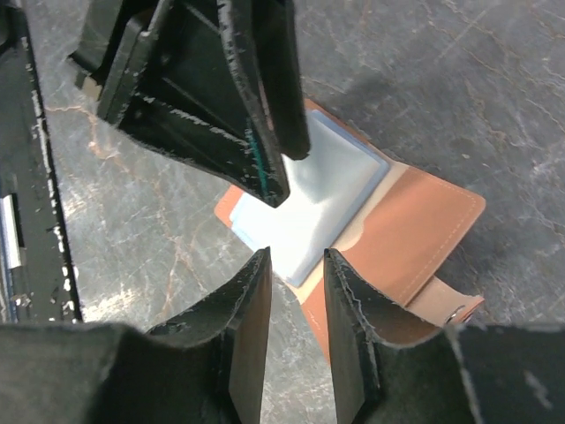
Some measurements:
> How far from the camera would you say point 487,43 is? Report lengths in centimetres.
23.1
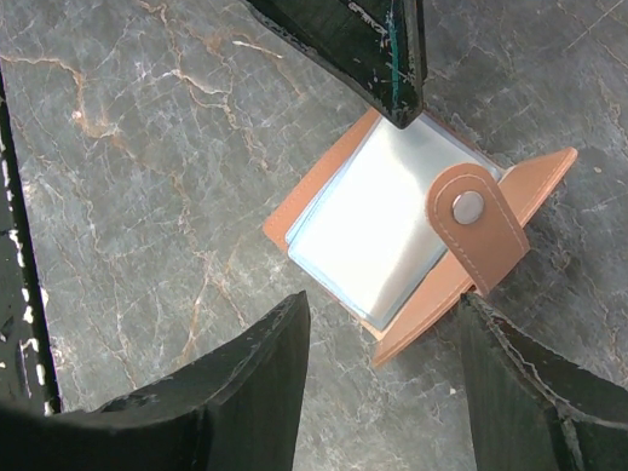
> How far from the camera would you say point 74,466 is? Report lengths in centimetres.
4.7
